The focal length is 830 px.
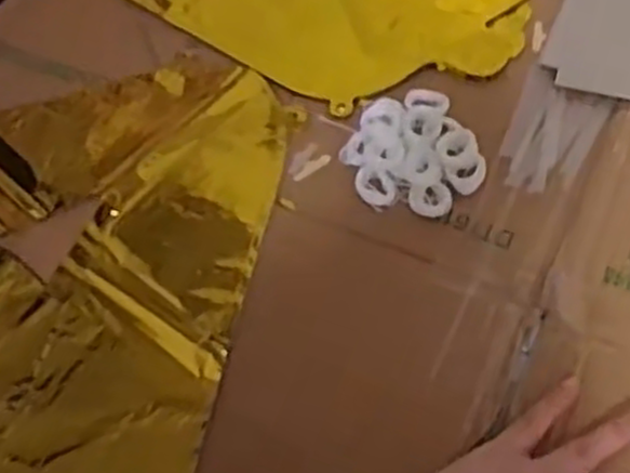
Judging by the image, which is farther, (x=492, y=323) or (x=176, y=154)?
(x=176, y=154)

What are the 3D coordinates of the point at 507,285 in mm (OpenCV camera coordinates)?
(114, 29, 485)

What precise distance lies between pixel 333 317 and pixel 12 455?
0.618ft

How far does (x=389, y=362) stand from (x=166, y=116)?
0.238 metres

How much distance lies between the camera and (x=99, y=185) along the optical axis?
565 millimetres

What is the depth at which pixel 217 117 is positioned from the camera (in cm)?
57.9

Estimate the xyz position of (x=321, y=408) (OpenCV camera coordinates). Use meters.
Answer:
(0.004, 0.096, 0.472)

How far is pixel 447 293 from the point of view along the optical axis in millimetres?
489

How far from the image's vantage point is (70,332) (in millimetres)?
515

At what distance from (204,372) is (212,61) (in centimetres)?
23.3

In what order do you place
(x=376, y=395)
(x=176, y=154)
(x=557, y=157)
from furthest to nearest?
(x=176, y=154)
(x=557, y=157)
(x=376, y=395)

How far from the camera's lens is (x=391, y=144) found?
1.753 ft

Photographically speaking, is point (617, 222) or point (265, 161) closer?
point (617, 222)

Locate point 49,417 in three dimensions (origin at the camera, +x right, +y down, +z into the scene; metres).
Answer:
(-0.147, 0.101, 0.493)

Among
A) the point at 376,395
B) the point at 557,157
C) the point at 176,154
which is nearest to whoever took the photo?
the point at 376,395

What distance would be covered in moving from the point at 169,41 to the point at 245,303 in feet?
0.745

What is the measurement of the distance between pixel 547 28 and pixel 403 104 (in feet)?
0.416

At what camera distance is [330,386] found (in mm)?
477

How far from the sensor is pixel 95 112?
60.4 cm

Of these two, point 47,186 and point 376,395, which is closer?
point 376,395

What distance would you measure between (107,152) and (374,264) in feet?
0.667

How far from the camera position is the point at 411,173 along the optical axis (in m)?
0.525

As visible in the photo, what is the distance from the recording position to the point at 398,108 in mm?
548
